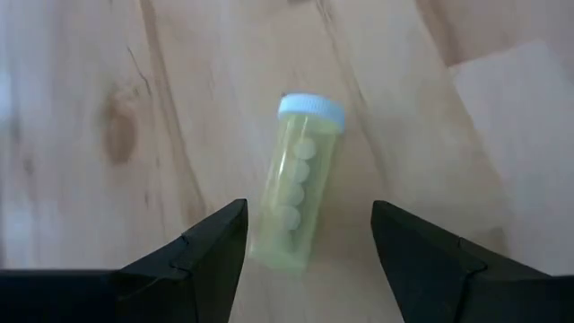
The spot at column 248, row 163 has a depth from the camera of 13.0 cm.
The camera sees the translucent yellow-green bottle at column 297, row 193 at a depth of 12.4 cm.
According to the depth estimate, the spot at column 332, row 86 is 13.3 cm from the camera.
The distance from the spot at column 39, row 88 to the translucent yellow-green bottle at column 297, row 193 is 14.8 cm.
